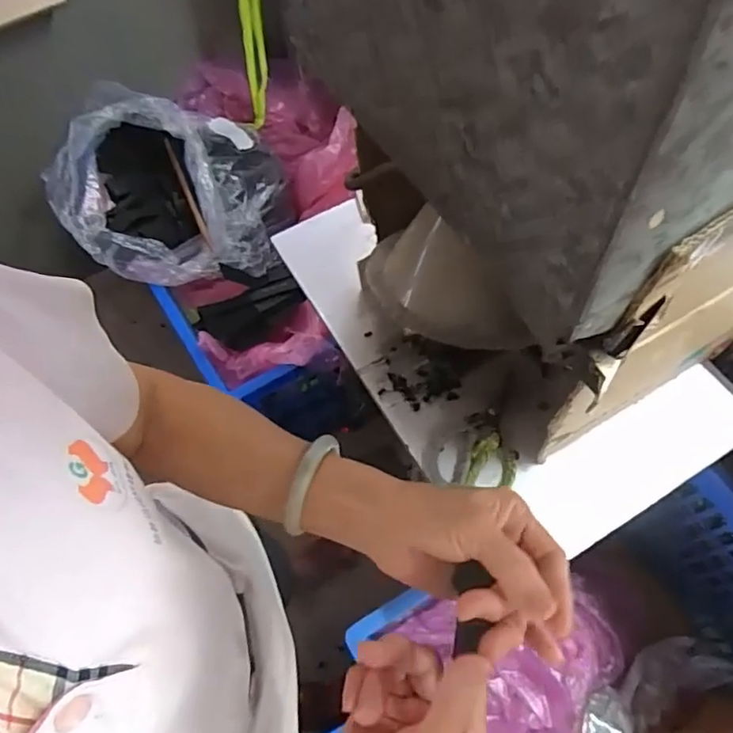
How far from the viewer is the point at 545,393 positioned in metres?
0.739

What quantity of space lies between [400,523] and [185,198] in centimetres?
100.2

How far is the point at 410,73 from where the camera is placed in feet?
1.182

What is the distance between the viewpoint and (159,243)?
111.4 centimetres

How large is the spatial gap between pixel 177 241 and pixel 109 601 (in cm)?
106.0

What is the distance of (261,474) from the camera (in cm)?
38.9

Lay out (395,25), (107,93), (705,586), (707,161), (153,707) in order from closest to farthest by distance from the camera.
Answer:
(153,707), (707,161), (395,25), (705,586), (107,93)

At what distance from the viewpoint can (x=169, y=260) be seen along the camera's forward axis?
1.118m

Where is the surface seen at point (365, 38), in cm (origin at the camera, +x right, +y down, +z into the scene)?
(-0.1, -22.1, 38.8)

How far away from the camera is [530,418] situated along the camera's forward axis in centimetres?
72.4

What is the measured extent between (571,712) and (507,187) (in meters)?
0.915

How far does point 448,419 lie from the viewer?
74.4cm

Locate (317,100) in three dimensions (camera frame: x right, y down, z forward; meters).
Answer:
(-0.105, -0.574, 1.239)

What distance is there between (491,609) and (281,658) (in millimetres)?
251

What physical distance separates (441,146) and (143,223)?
0.944 m

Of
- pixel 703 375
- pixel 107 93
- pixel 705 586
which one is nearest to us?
pixel 703 375

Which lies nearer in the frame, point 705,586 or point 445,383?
point 445,383

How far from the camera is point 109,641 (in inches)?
9.50

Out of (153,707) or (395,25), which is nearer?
(153,707)

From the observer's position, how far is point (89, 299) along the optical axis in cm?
37.2

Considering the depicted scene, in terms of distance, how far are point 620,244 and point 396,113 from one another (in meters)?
0.194

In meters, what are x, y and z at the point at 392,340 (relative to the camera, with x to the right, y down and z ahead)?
(0.036, -0.036, 0.802)

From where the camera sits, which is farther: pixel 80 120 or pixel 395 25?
pixel 80 120
